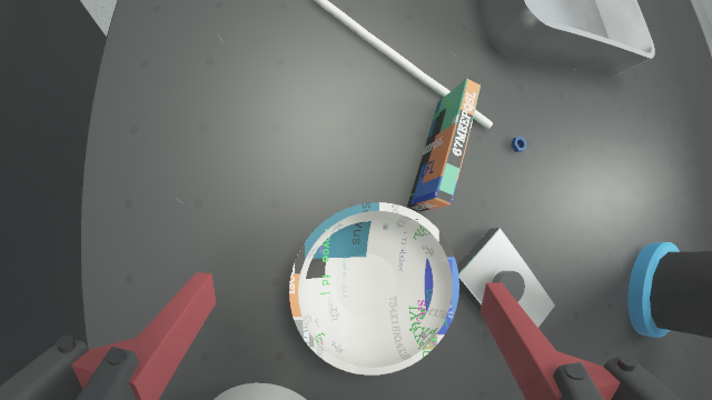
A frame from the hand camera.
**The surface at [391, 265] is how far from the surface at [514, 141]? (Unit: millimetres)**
121

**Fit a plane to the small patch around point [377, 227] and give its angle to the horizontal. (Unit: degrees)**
42

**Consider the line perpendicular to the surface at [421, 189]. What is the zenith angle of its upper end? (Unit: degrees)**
90

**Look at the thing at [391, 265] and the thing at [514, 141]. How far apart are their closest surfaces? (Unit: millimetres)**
95

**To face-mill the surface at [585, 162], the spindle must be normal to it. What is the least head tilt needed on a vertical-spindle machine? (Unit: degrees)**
0

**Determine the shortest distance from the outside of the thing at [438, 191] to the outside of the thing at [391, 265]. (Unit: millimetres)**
8

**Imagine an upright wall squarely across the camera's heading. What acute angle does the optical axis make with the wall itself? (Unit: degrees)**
14

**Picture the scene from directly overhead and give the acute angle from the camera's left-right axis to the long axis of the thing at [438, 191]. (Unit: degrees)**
71

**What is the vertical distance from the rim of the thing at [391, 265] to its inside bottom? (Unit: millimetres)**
27

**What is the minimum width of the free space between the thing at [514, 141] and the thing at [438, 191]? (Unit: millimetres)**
51

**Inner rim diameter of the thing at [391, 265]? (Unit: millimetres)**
81

